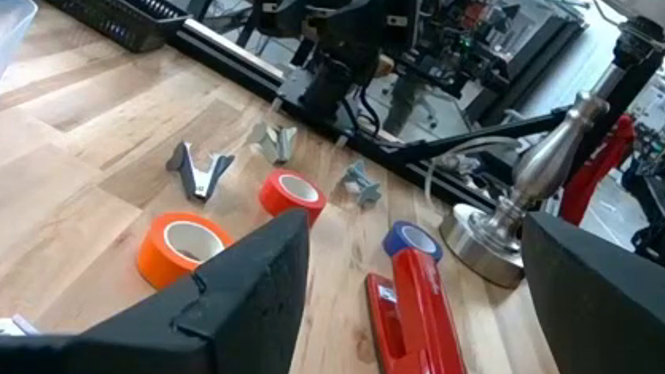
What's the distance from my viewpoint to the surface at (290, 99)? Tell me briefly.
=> Seen from the camera, the surface at (290, 99) lies at a depth of 75 cm.
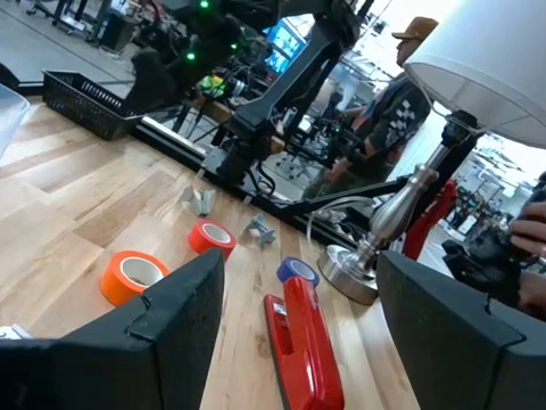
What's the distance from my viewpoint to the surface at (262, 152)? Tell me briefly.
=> Seen from the camera, the surface at (262, 152) lies at a depth of 75 cm.
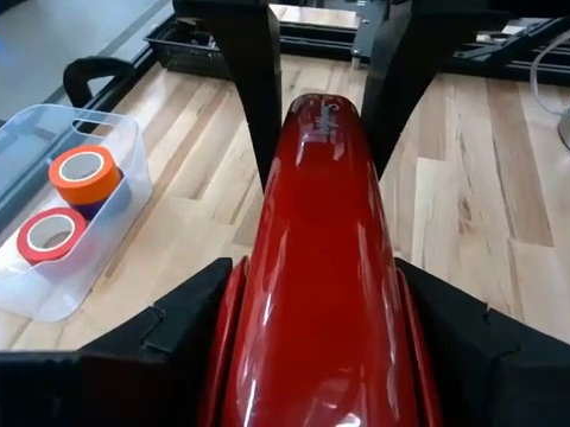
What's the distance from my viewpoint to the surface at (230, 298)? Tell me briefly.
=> Seen from the camera, the surface at (230, 298) lies at a depth of 9 cm.
